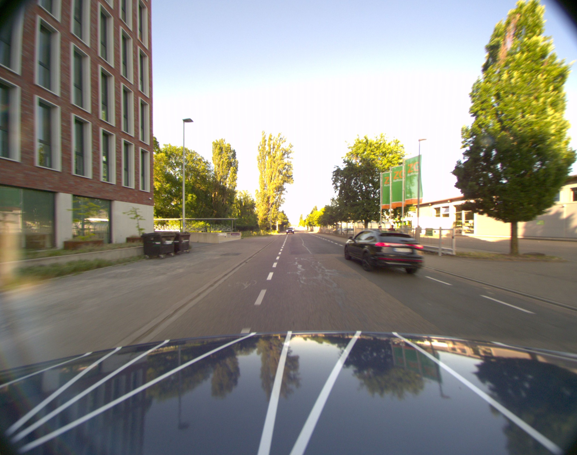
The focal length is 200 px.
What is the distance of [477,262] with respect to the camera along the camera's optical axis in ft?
30.4

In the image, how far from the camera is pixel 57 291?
215 inches

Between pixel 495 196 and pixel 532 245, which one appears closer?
pixel 495 196

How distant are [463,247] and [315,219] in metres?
50.5

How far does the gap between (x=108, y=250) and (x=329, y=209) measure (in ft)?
134

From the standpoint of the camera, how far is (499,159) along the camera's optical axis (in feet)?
33.8

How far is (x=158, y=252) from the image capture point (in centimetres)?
982

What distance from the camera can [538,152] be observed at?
9538 millimetres

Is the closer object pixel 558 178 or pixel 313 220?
pixel 558 178

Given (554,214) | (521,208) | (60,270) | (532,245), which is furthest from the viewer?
(554,214)

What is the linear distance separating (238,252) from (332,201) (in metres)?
29.9

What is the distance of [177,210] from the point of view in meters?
44.0

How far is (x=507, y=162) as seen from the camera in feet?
33.1

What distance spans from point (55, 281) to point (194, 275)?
13.2 feet

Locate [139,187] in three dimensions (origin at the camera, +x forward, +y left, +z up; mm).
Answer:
(13909, 10035, 2681)

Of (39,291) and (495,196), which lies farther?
(495,196)

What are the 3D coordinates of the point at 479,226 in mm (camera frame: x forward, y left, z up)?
(31292, -29557, 48)

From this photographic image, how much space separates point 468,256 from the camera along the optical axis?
35.1 ft

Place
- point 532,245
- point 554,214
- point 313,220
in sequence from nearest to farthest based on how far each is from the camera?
point 532,245 → point 554,214 → point 313,220

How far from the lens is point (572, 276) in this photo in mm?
6819

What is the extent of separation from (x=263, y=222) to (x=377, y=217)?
125 ft

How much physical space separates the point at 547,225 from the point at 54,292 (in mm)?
39627

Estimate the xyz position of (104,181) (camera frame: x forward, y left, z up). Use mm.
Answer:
(12019, 10701, 2669)
